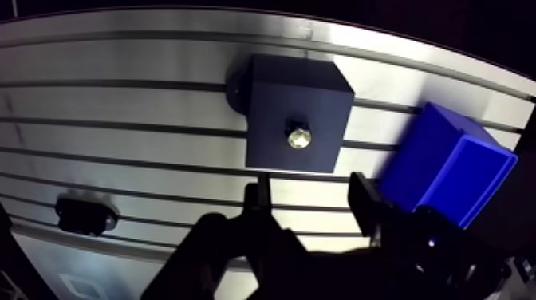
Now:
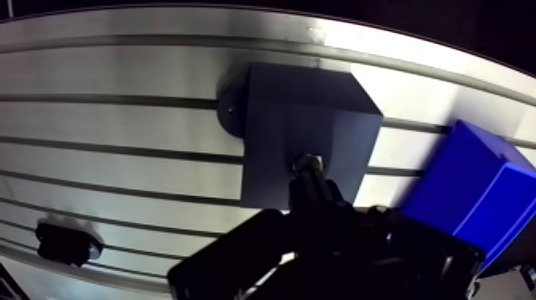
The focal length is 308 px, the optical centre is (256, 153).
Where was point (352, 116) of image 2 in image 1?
[331, 94]
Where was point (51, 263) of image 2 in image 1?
[67, 238]
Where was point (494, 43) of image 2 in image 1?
[484, 36]
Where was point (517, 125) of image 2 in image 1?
[484, 108]
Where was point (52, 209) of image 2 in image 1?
[72, 184]
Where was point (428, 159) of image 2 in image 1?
[402, 136]
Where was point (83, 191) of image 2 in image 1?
[104, 165]
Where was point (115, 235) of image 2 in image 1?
[131, 206]
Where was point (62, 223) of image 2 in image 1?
[81, 196]
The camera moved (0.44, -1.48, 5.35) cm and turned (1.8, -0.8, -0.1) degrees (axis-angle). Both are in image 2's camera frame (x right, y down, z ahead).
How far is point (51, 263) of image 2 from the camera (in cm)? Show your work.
In image 1: (67, 238)
Lens distortion: too large to triangulate
Estimated depth ≈ 37.0 cm
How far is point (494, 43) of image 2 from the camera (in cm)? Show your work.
In image 1: (484, 36)
Lens distortion: too large to triangulate
Estimated depth ≈ 101.5 cm
